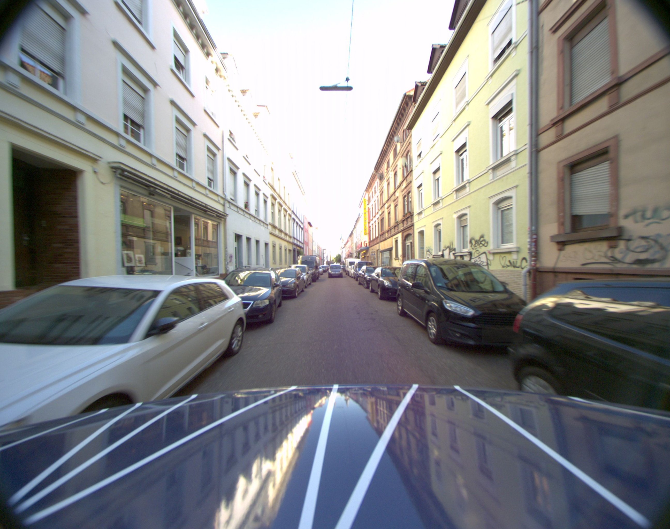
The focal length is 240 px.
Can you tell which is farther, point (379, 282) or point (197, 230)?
point (197, 230)

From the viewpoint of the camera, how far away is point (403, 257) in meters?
20.8

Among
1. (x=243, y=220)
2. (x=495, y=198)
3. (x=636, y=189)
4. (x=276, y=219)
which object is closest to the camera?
(x=636, y=189)

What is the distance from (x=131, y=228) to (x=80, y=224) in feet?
7.31

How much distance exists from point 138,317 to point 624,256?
8.51 metres

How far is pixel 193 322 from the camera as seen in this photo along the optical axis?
3065mm

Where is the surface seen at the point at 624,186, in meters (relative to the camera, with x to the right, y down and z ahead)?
(6.02, -1.67, 4.91)

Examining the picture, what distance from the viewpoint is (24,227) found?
528 cm

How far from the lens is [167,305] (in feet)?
9.19

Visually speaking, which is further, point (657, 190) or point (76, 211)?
point (76, 211)

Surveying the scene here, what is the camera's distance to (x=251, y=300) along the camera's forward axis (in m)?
5.98

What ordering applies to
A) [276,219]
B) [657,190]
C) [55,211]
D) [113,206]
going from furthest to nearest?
[276,219], [113,206], [55,211], [657,190]

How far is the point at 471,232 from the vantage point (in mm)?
10458

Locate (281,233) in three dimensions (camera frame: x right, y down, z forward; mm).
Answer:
(-5954, -3633, 25465)

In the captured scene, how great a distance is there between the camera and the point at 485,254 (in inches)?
376

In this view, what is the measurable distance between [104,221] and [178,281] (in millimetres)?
4232

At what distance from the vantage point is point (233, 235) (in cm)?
1329

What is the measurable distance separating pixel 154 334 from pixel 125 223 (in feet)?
23.1

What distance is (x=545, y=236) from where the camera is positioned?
22.3 ft

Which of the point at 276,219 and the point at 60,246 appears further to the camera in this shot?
the point at 276,219

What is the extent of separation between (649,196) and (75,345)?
29.1 feet

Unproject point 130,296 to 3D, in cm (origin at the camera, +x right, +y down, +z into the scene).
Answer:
(-239, 35, 273)

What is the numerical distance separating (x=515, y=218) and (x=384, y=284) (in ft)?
16.6
